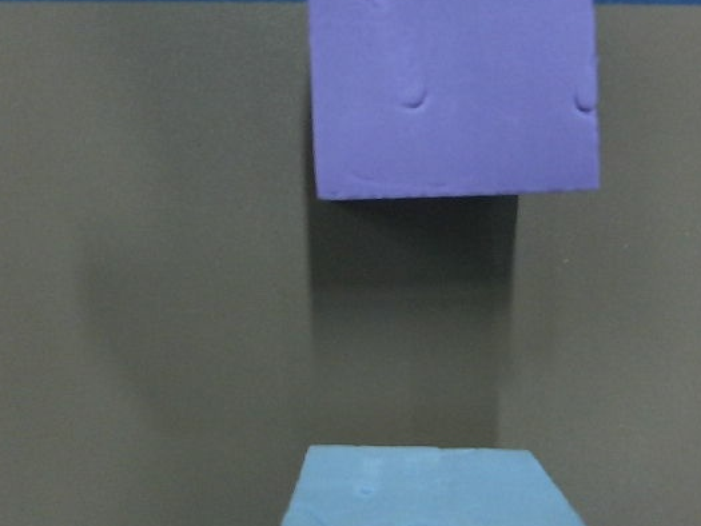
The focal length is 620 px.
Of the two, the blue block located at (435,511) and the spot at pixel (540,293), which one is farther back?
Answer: the spot at pixel (540,293)
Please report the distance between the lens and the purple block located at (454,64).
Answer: 12.9 cm
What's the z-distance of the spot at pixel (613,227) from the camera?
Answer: 19.2 cm
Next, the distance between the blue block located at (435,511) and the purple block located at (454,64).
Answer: 9.2 cm
